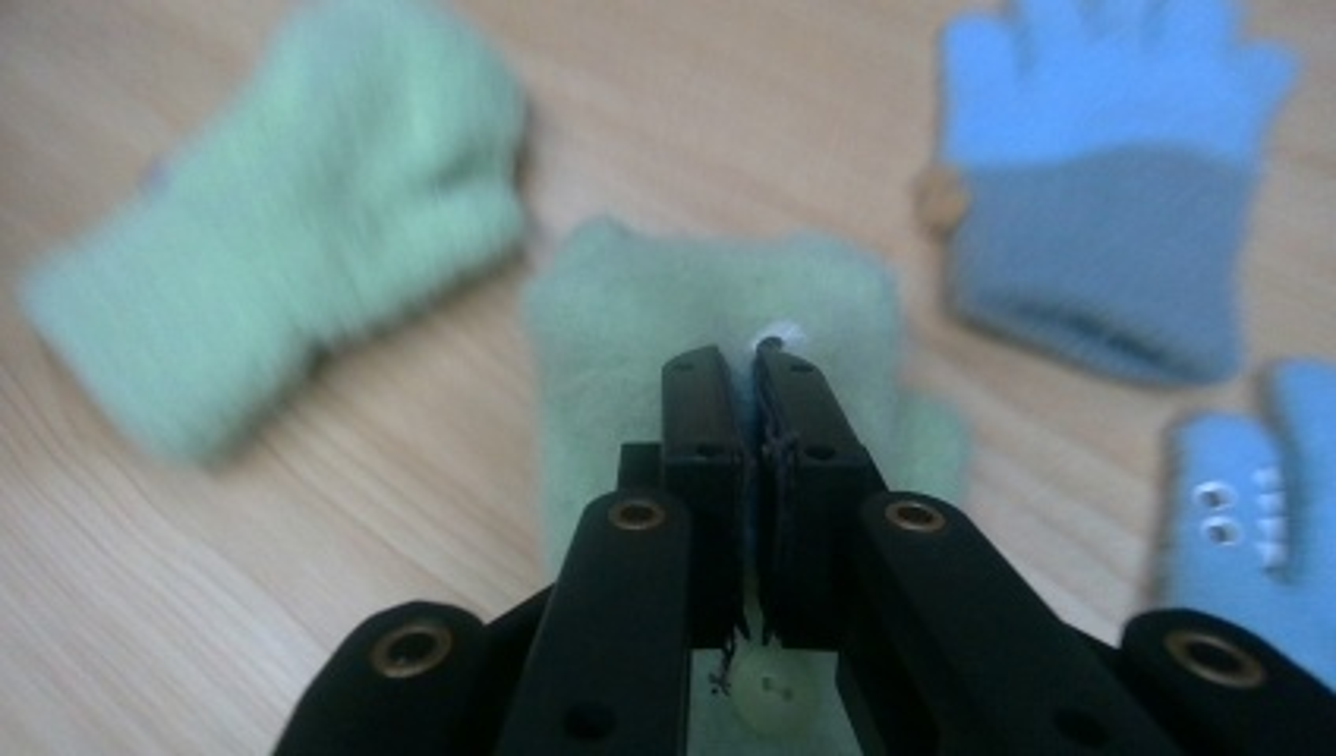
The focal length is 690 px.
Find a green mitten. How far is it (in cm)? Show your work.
Pixel: (332, 206)
Edge pixels: (88, 391), (496, 54)
Size in pixels = sqrt((496 - 88)**2 + (391 - 54)**2) = 529 px
Actual size ~ 11.1 cm
Distance from the camera = focal length * actual size / size in pixels = 690 * 11.1 / 529 = 14.5 cm
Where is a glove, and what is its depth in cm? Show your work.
Pixel: (1117, 99)
Edge pixels: (956, 177), (1249, 195)
Size in pixels = sqrt((1249 - 956)**2 + (195 - 177)**2) = 294 px
Actual size ~ 6.6 cm
Distance from the camera = focal length * actual size / size in pixels = 690 * 6.6 / 294 = 15.5 cm
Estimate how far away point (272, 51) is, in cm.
16.4
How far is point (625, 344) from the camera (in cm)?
10.1
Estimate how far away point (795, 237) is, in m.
0.166
